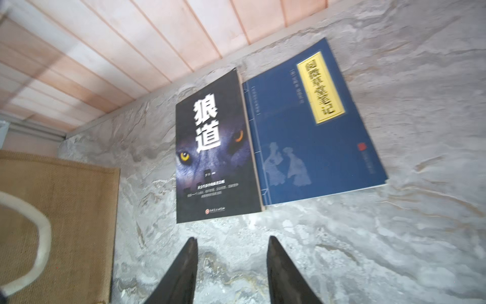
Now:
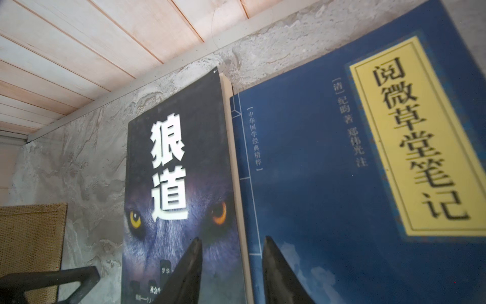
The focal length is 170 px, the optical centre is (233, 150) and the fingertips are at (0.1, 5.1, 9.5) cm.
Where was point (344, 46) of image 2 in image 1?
[295, 56]
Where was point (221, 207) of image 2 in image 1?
[239, 133]
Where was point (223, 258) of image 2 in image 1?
[241, 156]
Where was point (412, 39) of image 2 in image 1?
[319, 52]
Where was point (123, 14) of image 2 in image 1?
[177, 41]
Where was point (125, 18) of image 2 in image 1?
[178, 44]
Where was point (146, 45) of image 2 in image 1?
[186, 60]
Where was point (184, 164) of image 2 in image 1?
[217, 118]
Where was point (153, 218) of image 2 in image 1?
[197, 151]
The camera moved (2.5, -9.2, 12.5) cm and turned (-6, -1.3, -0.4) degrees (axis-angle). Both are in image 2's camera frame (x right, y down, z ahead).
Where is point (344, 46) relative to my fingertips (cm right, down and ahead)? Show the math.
Same point in image 1: (295, 56)
Lens distortion: small
Without the rotation = (295, 56) rotated by (6, 1.3, 0.4) degrees = (305, 31)
Shift in x = 305 - 344 = -39 px
Pixels from centre = 305 - 233 = 72 px
Depth = (focal length * move right - pixels from centre * move ahead) / shift = (170 * 2.5 - 72 * 12.5) / (-39) = (425 - 900) / (-39) = -475 / (-39) = 12.2 cm
Right of the camera: about 7.9 cm
Down from the camera: about -6.9 cm
From the fingertips = (right, down, depth) - fingertips = (7.9, -6.9, 12.2) - (0.1, 5.1, 9.5) = (7.8, -12.0, 2.7) cm
Between the fingers? no
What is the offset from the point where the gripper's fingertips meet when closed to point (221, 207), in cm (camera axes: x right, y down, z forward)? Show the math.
Same point in image 1: (239, 133)
Lens distortion: small
Without the rotation = (239, 133) rotated by (6, 1.3, 0.4) degrees = (243, 115)
Shift in y = 115 - 207 = -92 px
Pixels from centre = 115 - 150 = -35 px
Depth = (focal length * move down - pixels from centre * move ahead) / shift = (170 * (-9.2) - (-35) * 12.5) / (-92) = (-1564 - (-437.5)) / (-92) = -1126.5 / (-92) = 12.2 cm
Right of the camera: about -0.9 cm
Down from the camera: about 3.8 cm
From the fingertips = (right, down, depth) - fingertips = (-0.9, 3.8, 12.2) - (0.1, 5.1, 9.5) = (-1.0, -1.3, 2.7) cm
Between the fingers? no
